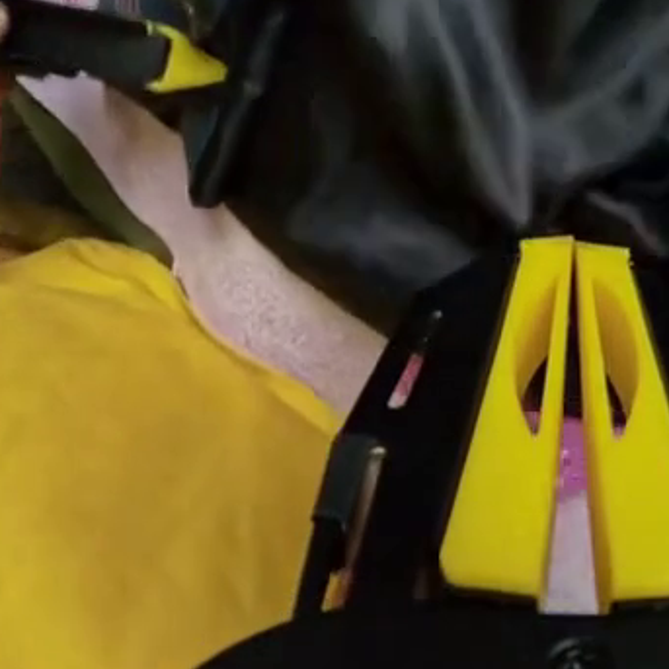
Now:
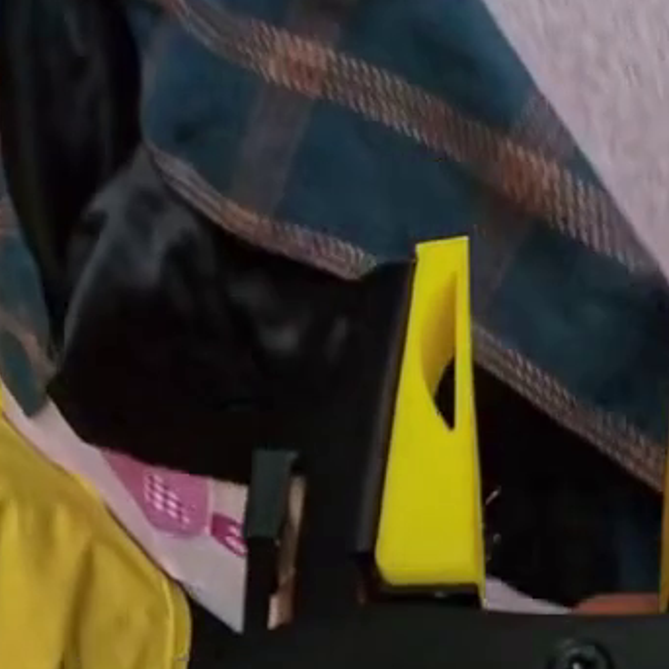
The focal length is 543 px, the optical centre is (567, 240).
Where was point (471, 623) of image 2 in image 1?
on the gripper
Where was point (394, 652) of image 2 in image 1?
on the gripper
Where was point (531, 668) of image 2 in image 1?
on the gripper
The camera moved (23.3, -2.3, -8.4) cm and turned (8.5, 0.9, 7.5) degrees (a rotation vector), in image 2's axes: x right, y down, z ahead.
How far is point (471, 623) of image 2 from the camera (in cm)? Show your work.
In image 1: it moves with the camera, so can't triangulate
Estimated depth ≈ 4.7 cm
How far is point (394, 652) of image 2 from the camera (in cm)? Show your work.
In image 1: it moves with the camera, so can't triangulate
Estimated depth ≈ 4.4 cm
